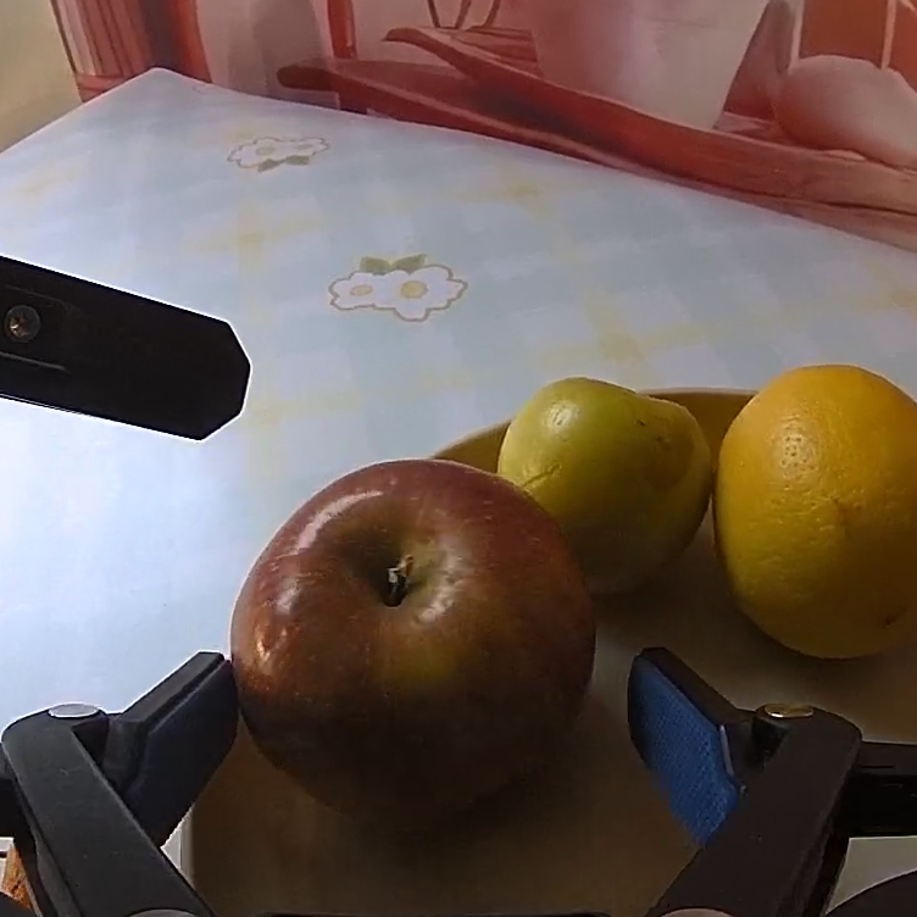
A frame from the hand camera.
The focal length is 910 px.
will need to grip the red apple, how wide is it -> Approx. 54mm.
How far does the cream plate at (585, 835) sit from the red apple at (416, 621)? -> Approx. 78mm.
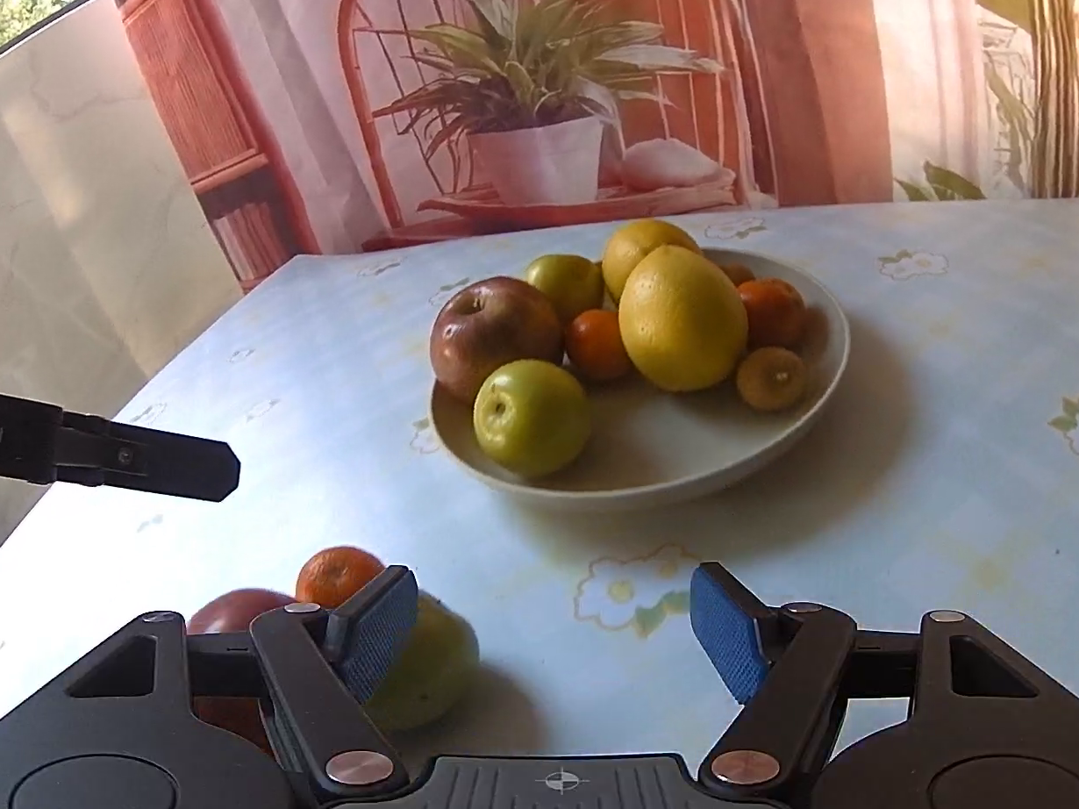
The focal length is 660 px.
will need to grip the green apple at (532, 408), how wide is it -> Approx. 48mm.
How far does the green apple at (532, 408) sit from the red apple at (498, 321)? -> Approx. 56mm.
